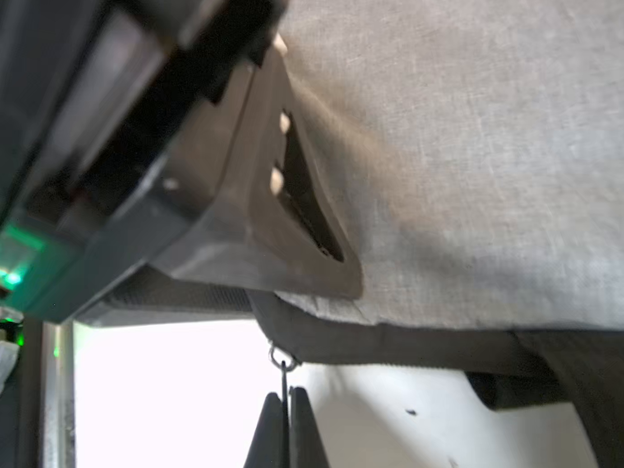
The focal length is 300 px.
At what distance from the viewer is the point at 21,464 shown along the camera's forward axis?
10.6 cm

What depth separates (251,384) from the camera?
12.5cm

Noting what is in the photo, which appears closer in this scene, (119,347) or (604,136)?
(604,136)

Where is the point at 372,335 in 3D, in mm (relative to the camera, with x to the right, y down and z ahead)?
(22, 36, 117)

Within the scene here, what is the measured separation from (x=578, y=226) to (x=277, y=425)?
10.0 cm

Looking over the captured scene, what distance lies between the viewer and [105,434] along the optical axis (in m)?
0.12

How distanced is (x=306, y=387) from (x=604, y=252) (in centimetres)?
10.3

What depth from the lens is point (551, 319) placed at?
0.10 m

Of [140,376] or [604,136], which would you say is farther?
[140,376]

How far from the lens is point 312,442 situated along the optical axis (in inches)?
2.89

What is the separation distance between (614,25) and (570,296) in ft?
0.34

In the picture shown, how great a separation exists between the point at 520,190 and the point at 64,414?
198 millimetres

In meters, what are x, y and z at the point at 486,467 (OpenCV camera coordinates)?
(0.058, 0.074, 0.110)

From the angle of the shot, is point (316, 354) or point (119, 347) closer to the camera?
point (316, 354)

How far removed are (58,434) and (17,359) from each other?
0.04 m

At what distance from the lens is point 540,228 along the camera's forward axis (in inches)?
3.96

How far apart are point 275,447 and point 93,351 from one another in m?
0.12

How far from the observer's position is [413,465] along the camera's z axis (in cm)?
11.1

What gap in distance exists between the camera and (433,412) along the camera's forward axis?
119 millimetres

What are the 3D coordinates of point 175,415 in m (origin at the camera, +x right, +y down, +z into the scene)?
(-0.058, 0.072, 0.121)

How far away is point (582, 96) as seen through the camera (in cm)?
11.8
